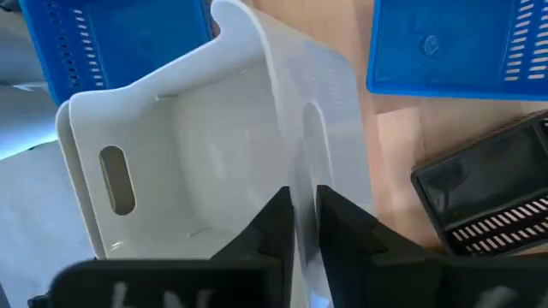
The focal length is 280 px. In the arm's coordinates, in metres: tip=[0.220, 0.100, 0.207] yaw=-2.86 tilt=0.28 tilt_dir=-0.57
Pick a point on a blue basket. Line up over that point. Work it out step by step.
Blue basket: pixel (105, 41)
Going straight down, the gripper lands at: (301, 201)
Gap right in the image ≈ -0.255 m
Gap up in the image ≈ 0.120 m
Image right, in the arm's axes = (cos(yaw), sin(yaw)) = (cos(-2.86), sin(-2.86)) = (-0.961, -0.278)
Image up, in the arm's axes = (-sin(yaw), cos(yaw)) = (0.278, -0.961)
Move = gap right × image right + gap up × image up = -0.255 × (-0.961, -0.278) + 0.120 × (0.278, -0.961) = (0.278, -0.044) m
Goal = tip + move = (0.220, 0.100) + (0.278, -0.044) = (0.498, 0.056) m
Distance to move = √(0.278² + (-0.044)²) = 0.281 m
Already lined up (within 0.02 m)? 0.281 ≥ 0.02, so no
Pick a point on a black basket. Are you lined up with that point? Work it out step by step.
Black basket: pixel (480, 185)
Going straight down, the gripper lands at: (301, 201)
Gap right in the image ≈ 0.179 m
Gap up in the image ≈ -0.044 m, after correcting for the viewing angle (in raw pixels, the point is above the landing spot)
Image right, in the arm's axes = (cos(yaw), sin(yaw)) = (cos(-2.86), sin(-2.86)) = (-0.961, -0.278)
Image up, in the arm's axes = (-sin(yaw), cos(yaw)) = (0.278, -0.961)
Move = gap right × image right + gap up × image up = 0.179 × (-0.961, -0.278) + (-0.044) × (0.278, -0.961) = (-0.184, -0.007) m
Goal = tip + move = (0.220, 0.100) + (-0.184, -0.007) = (0.036, 0.093) m
Distance to move = √((-0.184)² + (-0.007)²) = 0.184 m
Lined up (within 0.02 m)? 0.184 ≥ 0.02, so no
